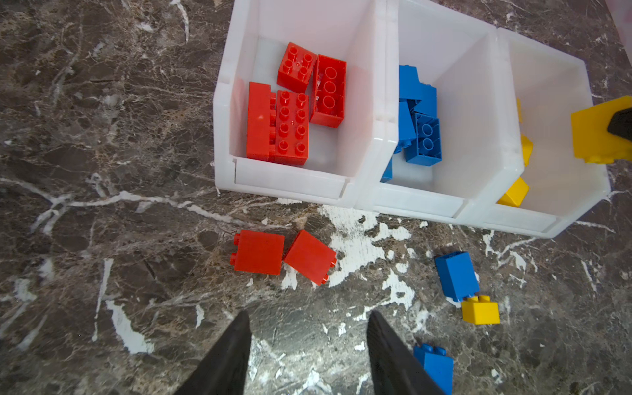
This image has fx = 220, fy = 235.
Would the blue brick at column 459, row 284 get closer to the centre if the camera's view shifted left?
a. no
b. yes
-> a.
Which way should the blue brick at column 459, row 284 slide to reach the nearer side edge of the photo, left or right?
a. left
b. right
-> b.
